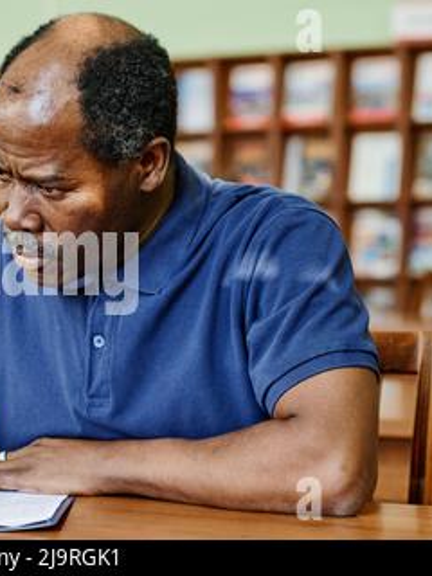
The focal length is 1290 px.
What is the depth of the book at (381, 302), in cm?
767.6
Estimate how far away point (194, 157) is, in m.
8.05
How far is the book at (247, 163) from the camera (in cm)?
788.3
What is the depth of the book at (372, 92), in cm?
743.8
